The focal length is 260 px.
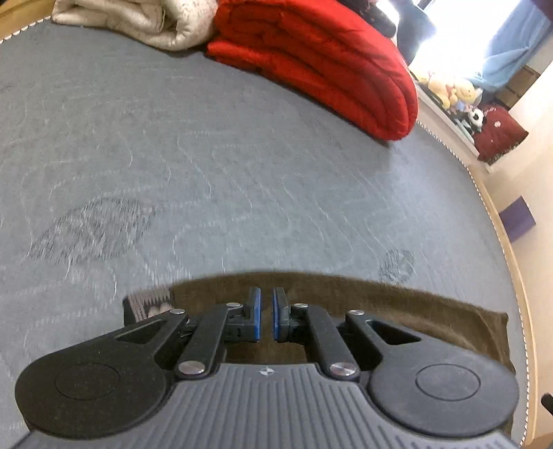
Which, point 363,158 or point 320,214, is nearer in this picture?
point 320,214

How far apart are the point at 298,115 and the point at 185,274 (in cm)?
44.6

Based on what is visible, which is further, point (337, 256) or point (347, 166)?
point (347, 166)

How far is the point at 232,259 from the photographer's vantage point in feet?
0.966

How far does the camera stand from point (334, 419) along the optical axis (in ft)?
0.145

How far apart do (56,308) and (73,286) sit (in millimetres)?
31

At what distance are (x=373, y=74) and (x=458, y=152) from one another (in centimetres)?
107.5

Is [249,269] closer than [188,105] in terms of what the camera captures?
Yes

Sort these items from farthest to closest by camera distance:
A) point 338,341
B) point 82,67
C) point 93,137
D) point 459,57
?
point 459,57 → point 82,67 → point 93,137 → point 338,341

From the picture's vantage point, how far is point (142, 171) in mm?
302

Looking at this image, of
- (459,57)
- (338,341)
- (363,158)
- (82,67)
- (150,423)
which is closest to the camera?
(150,423)

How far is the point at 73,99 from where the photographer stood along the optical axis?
30.3cm

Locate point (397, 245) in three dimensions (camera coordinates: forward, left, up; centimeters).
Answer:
(45.0, -24.4, -2.5)

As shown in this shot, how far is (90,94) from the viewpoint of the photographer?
32.4 centimetres

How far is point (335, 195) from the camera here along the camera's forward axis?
44.2cm

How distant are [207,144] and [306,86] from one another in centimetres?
34.6

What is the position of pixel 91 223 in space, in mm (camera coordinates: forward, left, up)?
(238, 199, 10)

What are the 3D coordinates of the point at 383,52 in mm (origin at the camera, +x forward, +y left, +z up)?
(447, -262, 417)

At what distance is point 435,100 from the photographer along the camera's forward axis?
3.390 feet

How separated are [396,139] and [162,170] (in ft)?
2.006

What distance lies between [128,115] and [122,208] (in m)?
0.183

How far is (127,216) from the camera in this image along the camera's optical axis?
26.3cm

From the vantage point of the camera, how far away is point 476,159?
1128mm
